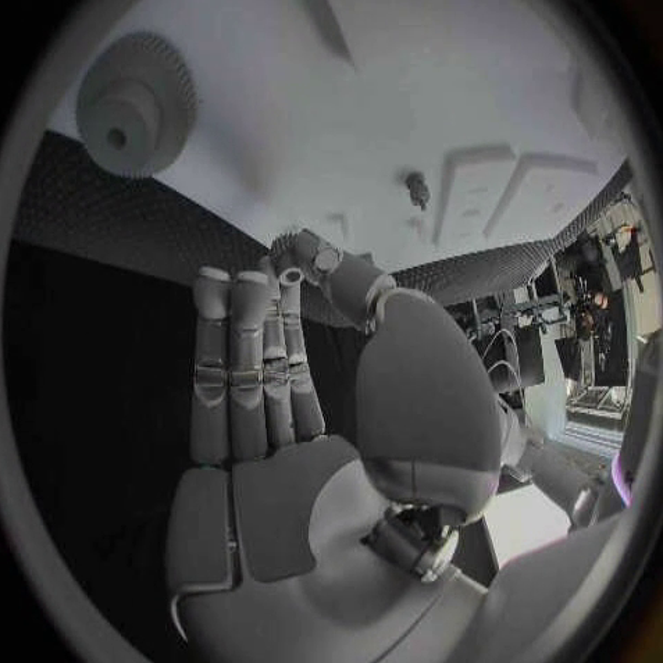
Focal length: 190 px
Find how much deeper the spot at column 168, row 245 is than the spot at column 267, row 179 in this image. (in cm) Answer in a sentence.
=> Relative to the spot at column 267, row 179, the spot at column 168, row 245 is further back by 2.8 centimetres.
Which is closer to the camera if you compare the spot at column 266, row 166 and the spot at column 381, row 200? Answer in a sentence.
=> Depth-wise, of the spot at column 266, row 166 and the spot at column 381, row 200, the nearer is the spot at column 266, row 166.
What's the z-distance of the spot at column 184, row 160 from the camera? (in cm) Answer in a sentence.
=> The camera depth at the spot at column 184, row 160 is 6.8 centimetres.
How far from the spot at column 381, row 200 is the spot at column 184, row 160? (in cm) Answer in a sentence.
=> The distance of the spot at column 184, row 160 from the spot at column 381, row 200 is about 13.7 centimetres.
Taking depth into account, what's the distance between the spot at column 171, row 255 and the spot at column 168, row 245? (in cm) Reply in plain English.
=> Straight-line distance, the spot at column 171, row 255 to the spot at column 168, row 245: 1.7 centimetres.
what is distance between the spot at column 266, row 166 and the spot at column 325, row 153
(in cm) Answer in a sentence.
=> From the spot at column 266, row 166 to the spot at column 325, row 153 it is 3.6 centimetres.
Distance of the spot at column 325, row 153 from camera < 5 centimetres?
=> nope
